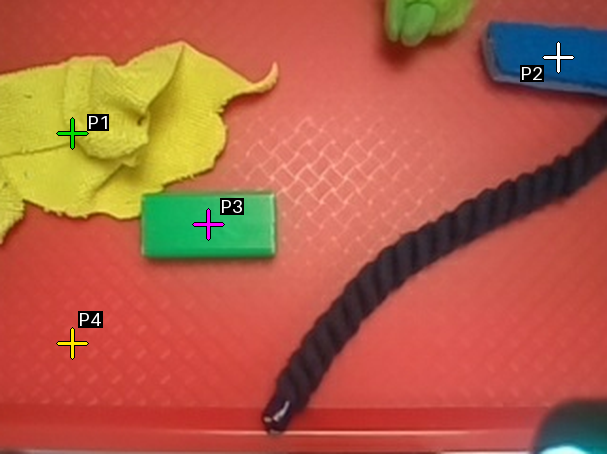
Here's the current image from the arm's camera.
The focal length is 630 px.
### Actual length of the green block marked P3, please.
6.2 cm

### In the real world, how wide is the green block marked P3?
2.9 cm

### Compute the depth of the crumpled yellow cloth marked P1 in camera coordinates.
27.0 cm

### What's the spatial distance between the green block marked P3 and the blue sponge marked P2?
17.9 cm

